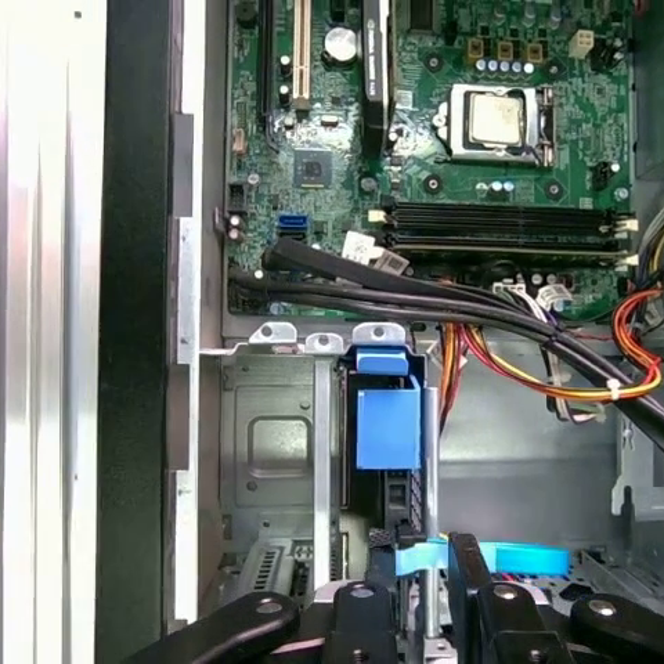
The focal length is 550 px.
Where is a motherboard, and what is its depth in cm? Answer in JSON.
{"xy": [444, 139], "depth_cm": 32.5}
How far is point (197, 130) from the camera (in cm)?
16.6
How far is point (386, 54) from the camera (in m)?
0.258
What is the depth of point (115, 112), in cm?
15.7
